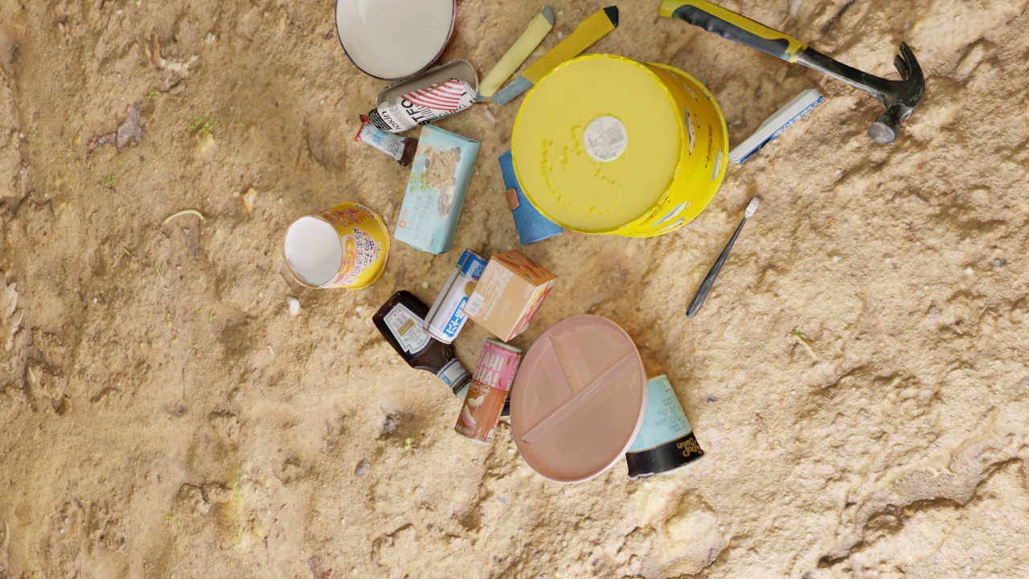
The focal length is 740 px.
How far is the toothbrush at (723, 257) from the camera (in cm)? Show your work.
Opposite edges: (757, 196), (687, 318)
Actual size parallel to the image plane ~ 18.3 cm
Apparent size = sqrt((757 - 687)**2 + (318 - 196)**2) = 141 px
Depth = focal length * actual size / apparent size = 740 * 18.3 / 141 = 96.0 cm
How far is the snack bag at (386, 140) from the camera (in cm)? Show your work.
Opposite edges: (358, 128), (414, 155)
Actual size parallel to the image plane ~ 9.2 cm
Apparent size = sqrt((414 - 358)**2 + (155 - 128)**2) = 62 px
Depth = focal length * actual size / apparent size = 740 * 9.2 / 62 = 109.8 cm
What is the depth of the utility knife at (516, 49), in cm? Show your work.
Opposite edges: (552, 9), (477, 100)
Actual size parallel to the image plane ~ 16.3 cm
Apparent size = sqrt((552 - 477)**2 + (100 - 9)**2) = 118 px
Depth = focal length * actual size / apparent size = 740 * 16.3 / 118 = 102.2 cm
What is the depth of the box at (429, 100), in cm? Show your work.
Opposite edges: (368, 119), (477, 78)
Actual size parallel to the image plane ~ 16.6 cm
Apparent size = sqrt((477 - 368)**2 + (119 - 78)**2) = 116 px
Depth = focal length * actual size / apparent size = 740 * 16.6 / 116 = 105.9 cm
